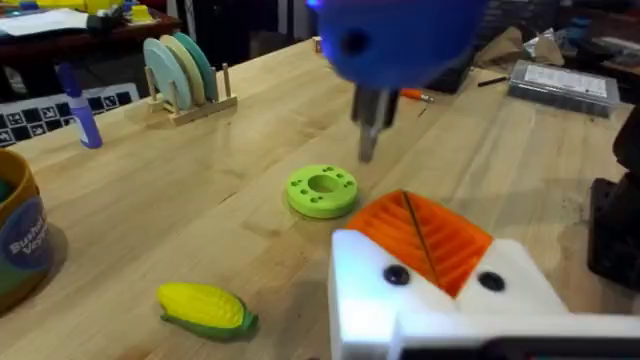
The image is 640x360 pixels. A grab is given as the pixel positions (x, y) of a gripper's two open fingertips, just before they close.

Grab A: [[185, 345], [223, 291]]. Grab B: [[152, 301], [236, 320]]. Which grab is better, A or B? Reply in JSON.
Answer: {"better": "A", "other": "finger_hits_object"}

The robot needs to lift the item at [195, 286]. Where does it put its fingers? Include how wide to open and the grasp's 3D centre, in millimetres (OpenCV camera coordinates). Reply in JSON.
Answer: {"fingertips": [[176, 352], [220, 282]], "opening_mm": 71, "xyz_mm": [-100, 112, 312]}

